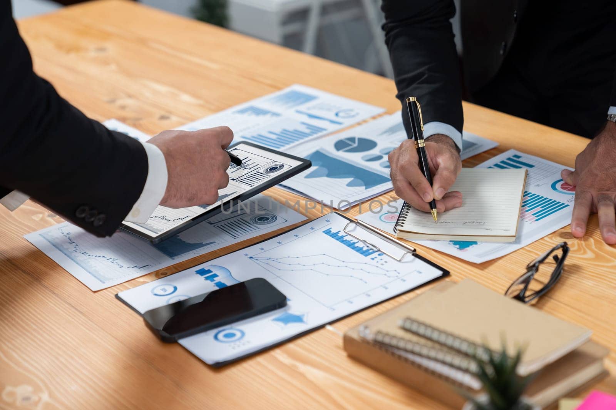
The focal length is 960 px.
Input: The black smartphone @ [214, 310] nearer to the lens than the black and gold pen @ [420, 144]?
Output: yes
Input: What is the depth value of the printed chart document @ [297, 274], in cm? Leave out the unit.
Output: 103.7
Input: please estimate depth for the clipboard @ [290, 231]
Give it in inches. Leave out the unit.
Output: 44.3
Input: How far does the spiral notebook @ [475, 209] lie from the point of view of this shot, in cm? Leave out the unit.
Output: 112.6
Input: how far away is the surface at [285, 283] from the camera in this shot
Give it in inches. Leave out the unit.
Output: 40.3
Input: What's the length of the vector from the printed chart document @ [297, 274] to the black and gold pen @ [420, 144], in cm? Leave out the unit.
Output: 23.9
